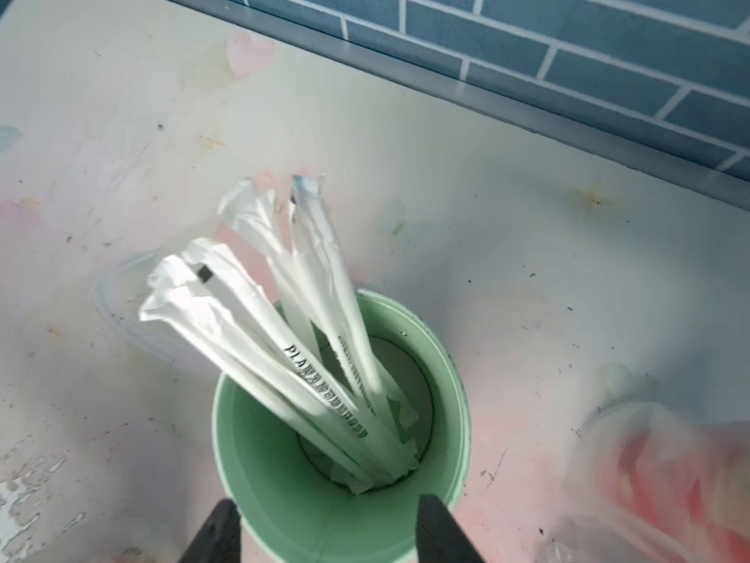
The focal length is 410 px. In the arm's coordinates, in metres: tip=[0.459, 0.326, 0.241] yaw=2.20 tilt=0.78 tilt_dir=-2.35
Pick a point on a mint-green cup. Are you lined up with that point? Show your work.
Mint-green cup: pixel (338, 552)
Going straight down, the gripper lands at: (360, 457)
Error right in the image ~ -0.006 m
Error up in the image ~ -0.028 m
Image right, in the arm's axes = (cos(yaw), sin(yaw)) = (cos(2.20), sin(2.20)) = (-0.589, 0.808)
Image up, in the arm's axes = (-sin(yaw), cos(yaw)) = (-0.808, -0.589)
Move = error right * image right + error up * image up = -0.006 * (-0.589, 0.808) + (-0.028) * (-0.808, -0.589) = (0.026, 0.012) m
Goal = tip + move = (0.459, 0.326) + (0.026, 0.012) = (0.485, 0.338) m
Length of the move = sqrt(0.026**2 + 0.012**2) = 0.029 m
Lined up (within 0.02 m)? 0.029 >= 0.02, so no
